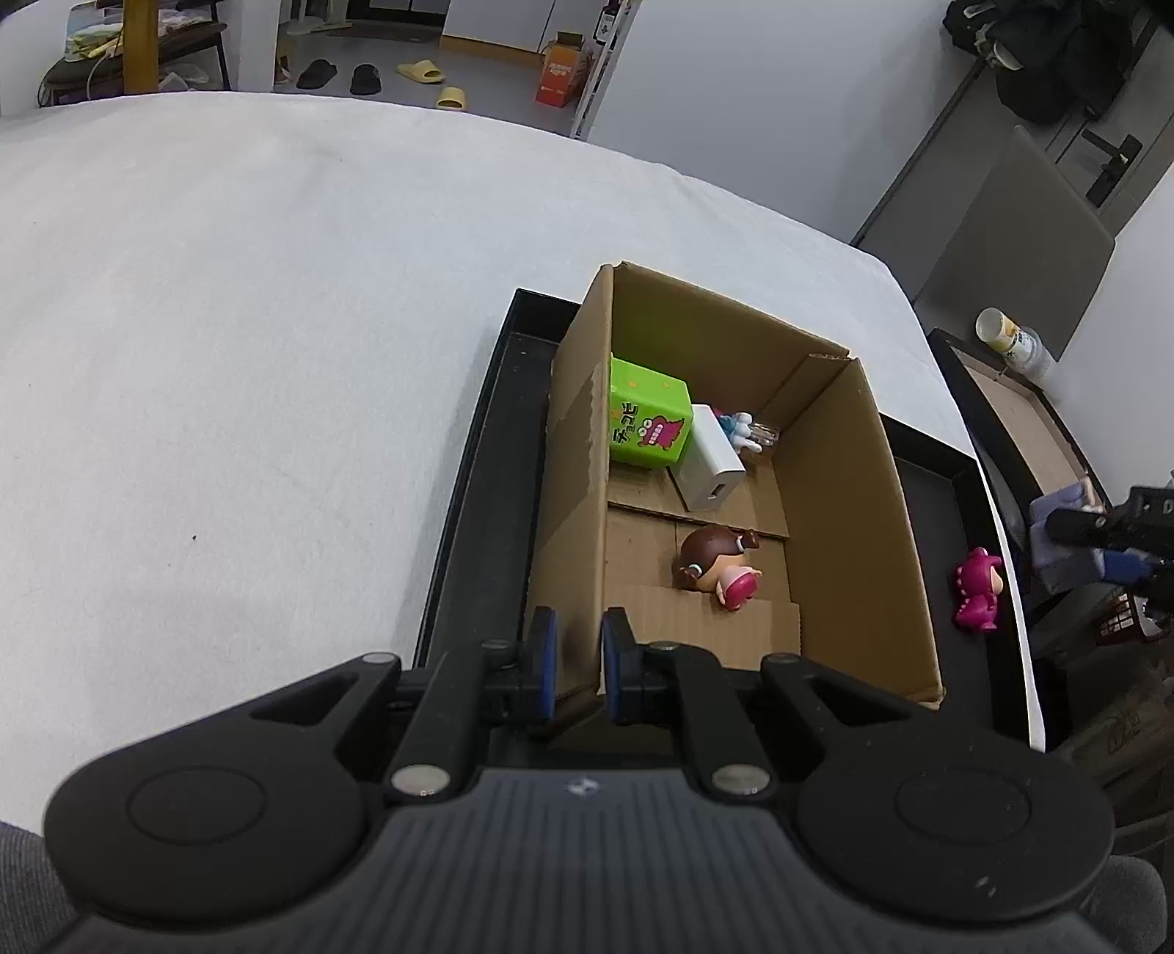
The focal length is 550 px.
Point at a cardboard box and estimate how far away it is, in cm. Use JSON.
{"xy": [564, 61], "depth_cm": 159.4}
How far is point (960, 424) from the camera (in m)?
0.489
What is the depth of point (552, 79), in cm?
165.9
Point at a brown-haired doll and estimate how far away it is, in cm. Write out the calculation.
Pixel: (711, 564)
Endpoints: (679, 557), (761, 574)
Apparent size = sqrt((761 - 679)^2 + (574 - 557)^2) = 84 px
True size: about 4.1 cm
Distance from the camera = focal length * true size / apparent size = 550 * 4.1 / 84 = 26.8 cm
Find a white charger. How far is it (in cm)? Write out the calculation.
Pixel: (706, 472)
Endpoints: (672, 475), (729, 442)
Apparent size = sqrt((729 - 672)^2 + (475 - 442)^2) = 66 px
True size: about 3.5 cm
Distance from the camera = focal length * true size / apparent size = 550 * 3.5 / 66 = 29.2 cm
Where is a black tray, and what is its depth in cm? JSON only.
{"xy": [486, 541], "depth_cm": 25.7}
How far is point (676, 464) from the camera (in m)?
0.289
